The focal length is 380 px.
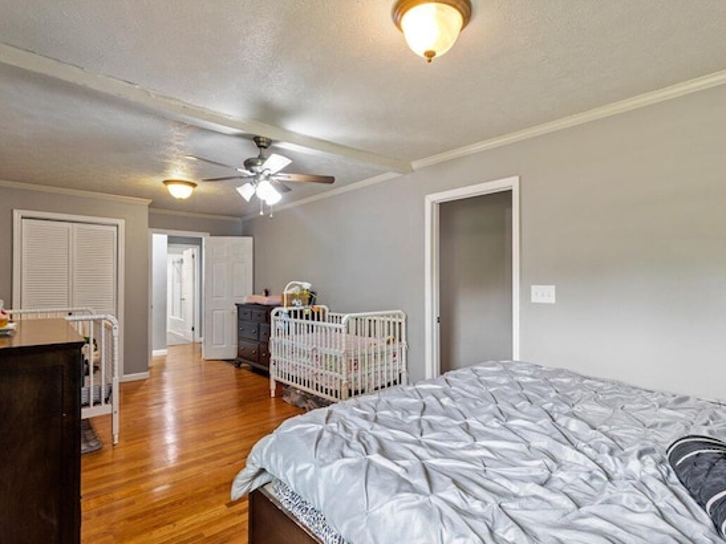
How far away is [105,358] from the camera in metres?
3.72

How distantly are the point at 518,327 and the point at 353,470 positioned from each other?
2.06 meters

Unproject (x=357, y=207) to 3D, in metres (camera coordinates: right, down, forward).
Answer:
(-0.05, -0.70, 4.23)

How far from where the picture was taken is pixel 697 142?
203cm

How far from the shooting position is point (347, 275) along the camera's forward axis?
441 centimetres

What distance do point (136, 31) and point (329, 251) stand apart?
314 cm

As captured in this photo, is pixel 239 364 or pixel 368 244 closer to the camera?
pixel 368 244

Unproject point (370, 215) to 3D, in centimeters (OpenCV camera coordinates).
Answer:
(9, -59, 406)

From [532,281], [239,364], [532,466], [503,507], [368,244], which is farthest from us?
[239,364]

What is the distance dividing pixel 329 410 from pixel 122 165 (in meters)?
3.24

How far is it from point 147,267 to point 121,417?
219 cm

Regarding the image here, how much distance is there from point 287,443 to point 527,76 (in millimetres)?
2074

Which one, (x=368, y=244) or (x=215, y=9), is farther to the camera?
(x=368, y=244)

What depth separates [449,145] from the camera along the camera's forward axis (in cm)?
305

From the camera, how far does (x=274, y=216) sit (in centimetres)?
573

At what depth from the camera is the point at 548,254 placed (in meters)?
2.63

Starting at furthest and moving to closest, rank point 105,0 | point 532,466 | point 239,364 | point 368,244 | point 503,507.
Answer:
point 239,364 → point 368,244 → point 105,0 → point 532,466 → point 503,507

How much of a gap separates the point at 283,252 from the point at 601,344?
4.20 metres

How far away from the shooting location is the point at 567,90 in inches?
84.3

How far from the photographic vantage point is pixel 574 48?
68.6 inches

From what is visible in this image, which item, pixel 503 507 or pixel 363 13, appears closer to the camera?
pixel 503 507

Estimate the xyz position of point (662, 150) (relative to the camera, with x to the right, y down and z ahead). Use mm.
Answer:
(1723, -694, 2144)

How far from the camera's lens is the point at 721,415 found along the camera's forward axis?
4.68 feet
